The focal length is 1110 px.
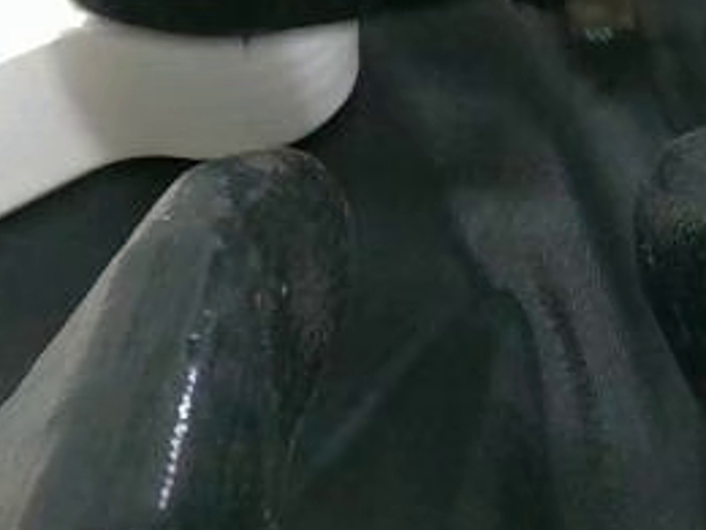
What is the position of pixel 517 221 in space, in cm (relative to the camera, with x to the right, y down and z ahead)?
(3.2, -0.8, 21.3)

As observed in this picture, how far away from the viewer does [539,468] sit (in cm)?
17.9

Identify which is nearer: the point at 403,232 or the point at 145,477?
the point at 145,477

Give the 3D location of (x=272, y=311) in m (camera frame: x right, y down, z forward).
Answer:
(-0.005, 0.003, 0.078)

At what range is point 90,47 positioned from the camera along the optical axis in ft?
0.637

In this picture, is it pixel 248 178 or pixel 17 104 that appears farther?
pixel 17 104

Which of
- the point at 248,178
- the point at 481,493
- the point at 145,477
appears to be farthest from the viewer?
the point at 481,493

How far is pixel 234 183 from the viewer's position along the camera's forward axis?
8.9 centimetres

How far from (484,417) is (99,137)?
89 millimetres

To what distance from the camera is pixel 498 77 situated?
240mm

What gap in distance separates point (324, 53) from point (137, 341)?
0.493ft

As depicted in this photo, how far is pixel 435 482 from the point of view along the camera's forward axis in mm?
179

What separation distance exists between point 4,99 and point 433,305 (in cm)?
8.4

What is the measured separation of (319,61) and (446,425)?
0.074 meters

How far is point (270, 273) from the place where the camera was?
0.080m

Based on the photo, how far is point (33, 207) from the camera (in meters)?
0.214

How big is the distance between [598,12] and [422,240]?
2.87 inches

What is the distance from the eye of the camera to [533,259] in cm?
20.6

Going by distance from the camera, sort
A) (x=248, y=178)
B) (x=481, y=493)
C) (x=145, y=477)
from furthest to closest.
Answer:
1. (x=481, y=493)
2. (x=248, y=178)
3. (x=145, y=477)

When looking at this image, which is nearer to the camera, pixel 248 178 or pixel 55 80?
pixel 248 178

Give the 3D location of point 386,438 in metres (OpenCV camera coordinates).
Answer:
(0.006, 0.028, 0.185)

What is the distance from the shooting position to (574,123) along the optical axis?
0.228m
